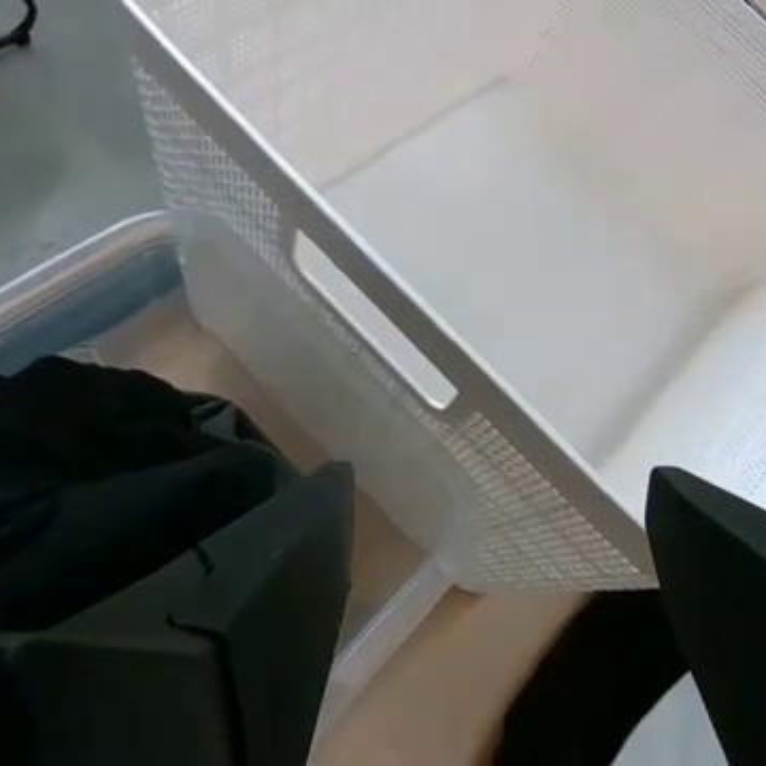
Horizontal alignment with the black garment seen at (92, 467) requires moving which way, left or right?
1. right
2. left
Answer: 2
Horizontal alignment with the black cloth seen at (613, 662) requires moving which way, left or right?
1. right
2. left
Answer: 1
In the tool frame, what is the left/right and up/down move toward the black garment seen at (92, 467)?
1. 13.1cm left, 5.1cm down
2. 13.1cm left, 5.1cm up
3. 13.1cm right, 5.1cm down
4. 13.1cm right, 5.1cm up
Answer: 1
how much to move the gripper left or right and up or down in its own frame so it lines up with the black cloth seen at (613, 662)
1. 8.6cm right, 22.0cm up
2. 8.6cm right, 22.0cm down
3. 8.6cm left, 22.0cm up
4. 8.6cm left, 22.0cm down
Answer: 2
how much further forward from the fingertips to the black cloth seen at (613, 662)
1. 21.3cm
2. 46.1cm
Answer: 1
